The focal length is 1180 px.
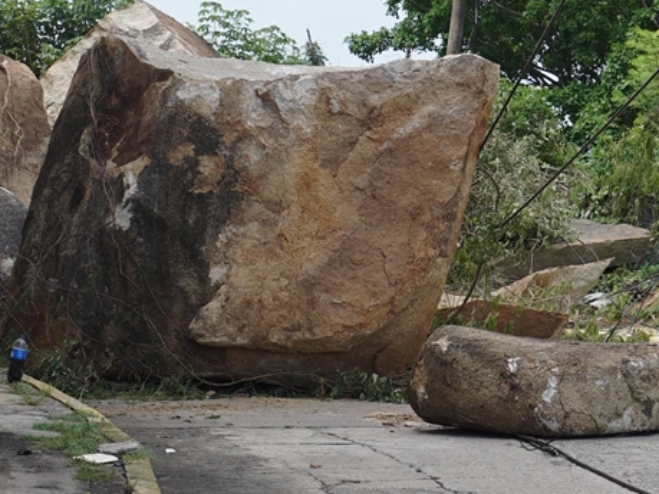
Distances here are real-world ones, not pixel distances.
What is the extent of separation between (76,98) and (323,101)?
230 cm

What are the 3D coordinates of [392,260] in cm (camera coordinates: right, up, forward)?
(49, -11, 916)

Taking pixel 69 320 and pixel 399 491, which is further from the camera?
pixel 69 320

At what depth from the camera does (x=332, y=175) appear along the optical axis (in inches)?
359

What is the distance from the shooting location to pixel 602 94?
2210 cm

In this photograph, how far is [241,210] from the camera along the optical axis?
30.0 ft

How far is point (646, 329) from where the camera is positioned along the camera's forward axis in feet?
52.9

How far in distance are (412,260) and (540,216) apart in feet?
11.2

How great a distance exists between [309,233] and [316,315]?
25.0 inches

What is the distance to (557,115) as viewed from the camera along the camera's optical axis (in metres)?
23.0

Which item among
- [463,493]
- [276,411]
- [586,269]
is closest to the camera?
[463,493]

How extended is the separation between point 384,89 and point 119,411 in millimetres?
3100

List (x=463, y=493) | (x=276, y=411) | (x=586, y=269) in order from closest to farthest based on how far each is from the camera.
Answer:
(x=463, y=493) < (x=276, y=411) < (x=586, y=269)

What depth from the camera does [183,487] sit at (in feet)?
18.5

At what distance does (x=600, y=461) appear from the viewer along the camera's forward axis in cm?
631

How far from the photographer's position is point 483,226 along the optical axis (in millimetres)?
11118

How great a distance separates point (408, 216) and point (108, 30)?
20.8 ft

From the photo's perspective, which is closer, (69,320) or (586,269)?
(69,320)

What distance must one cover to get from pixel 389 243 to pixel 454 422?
79.6 inches

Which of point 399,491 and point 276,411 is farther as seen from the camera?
point 276,411

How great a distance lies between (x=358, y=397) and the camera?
9.82m

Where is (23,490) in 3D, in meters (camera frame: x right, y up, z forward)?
(-1.25, -1.00, 4.97)

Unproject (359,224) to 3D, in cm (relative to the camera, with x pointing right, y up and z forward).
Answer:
(23, 17, 912)
